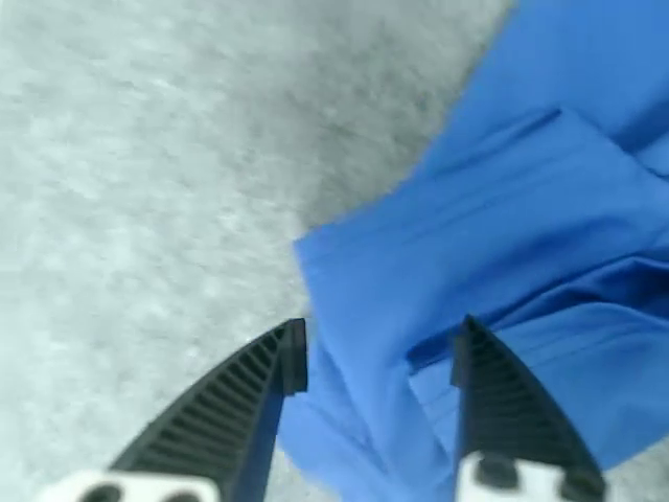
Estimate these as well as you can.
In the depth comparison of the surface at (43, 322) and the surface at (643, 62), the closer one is the surface at (643, 62).
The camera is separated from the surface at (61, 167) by 9.0 inches.
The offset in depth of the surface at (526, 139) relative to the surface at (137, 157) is -2.1 inches.
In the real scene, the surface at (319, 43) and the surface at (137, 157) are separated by 3.8 inches, point to point.
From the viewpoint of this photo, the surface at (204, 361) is 8.8 inches away.
